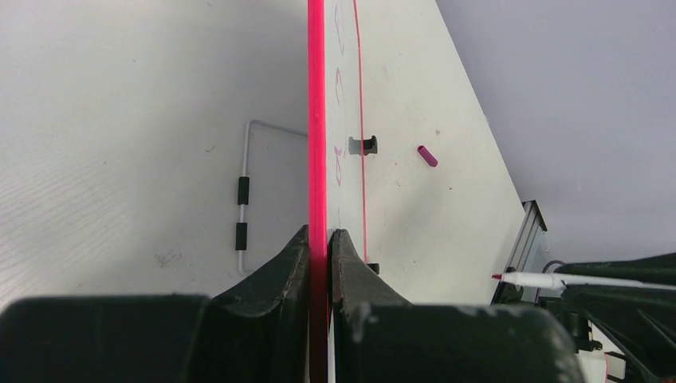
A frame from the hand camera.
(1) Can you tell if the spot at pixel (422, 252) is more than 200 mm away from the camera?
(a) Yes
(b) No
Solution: (a) Yes
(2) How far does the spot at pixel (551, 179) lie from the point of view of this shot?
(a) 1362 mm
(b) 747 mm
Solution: (b) 747 mm
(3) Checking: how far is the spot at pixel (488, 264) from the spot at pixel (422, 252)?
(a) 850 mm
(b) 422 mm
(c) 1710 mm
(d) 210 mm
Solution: (d) 210 mm
